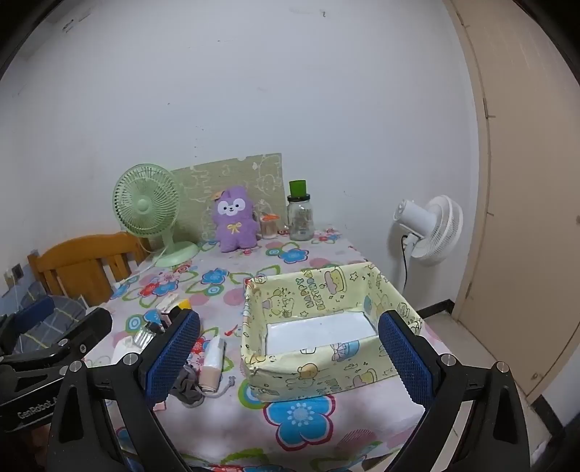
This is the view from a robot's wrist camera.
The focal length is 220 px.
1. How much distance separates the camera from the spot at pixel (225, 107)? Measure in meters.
roughly 0.639 m
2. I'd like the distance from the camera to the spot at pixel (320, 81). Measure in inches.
roughly 25.3 in
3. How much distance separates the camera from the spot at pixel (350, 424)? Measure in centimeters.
roughly 19.0 cm
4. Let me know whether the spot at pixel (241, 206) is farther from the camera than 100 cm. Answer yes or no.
no
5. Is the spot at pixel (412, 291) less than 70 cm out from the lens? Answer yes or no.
no
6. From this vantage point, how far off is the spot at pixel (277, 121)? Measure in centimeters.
roughly 68.7 cm
